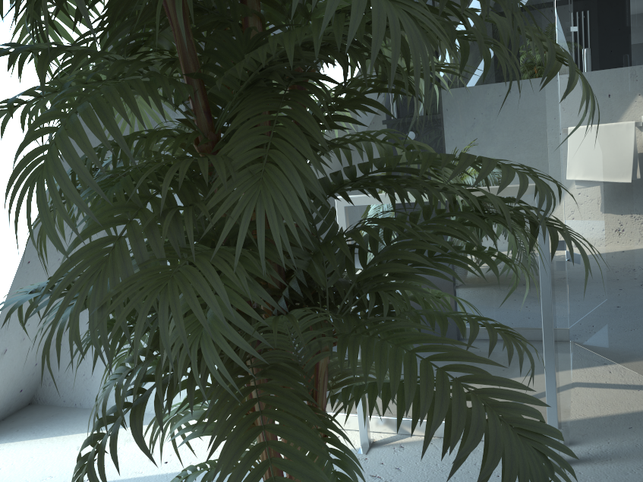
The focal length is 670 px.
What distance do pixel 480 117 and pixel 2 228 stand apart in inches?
63.5

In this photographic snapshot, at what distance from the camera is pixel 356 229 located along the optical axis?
924mm

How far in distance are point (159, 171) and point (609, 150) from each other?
2242 mm

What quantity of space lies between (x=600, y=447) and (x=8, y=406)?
231cm

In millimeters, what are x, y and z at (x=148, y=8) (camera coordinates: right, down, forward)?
(-246, -330, 948)

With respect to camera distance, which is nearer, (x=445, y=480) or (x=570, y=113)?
(x=445, y=480)

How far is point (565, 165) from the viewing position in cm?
293

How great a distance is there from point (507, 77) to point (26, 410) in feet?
7.87

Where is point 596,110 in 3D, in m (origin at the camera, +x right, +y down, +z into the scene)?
(1.08, -0.51, 2.68)

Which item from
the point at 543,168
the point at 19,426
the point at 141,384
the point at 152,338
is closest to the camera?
the point at 152,338

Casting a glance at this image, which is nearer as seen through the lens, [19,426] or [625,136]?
[625,136]

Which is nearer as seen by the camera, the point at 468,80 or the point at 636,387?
the point at 468,80

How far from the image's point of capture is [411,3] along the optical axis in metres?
0.67

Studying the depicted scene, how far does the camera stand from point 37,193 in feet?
2.43

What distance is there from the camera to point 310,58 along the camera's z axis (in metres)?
0.91

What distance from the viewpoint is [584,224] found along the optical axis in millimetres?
2859

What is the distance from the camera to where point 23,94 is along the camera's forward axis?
3.11ft

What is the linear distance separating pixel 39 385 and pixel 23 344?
0.42 m

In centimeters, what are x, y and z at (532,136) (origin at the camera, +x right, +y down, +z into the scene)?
(62, -31, 202)

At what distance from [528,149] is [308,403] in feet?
4.22

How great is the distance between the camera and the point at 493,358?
86.5 inches

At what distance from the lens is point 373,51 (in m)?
0.63

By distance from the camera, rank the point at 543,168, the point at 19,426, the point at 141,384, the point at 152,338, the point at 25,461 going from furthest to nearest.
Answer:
the point at 19,426 > the point at 25,461 > the point at 543,168 > the point at 141,384 > the point at 152,338
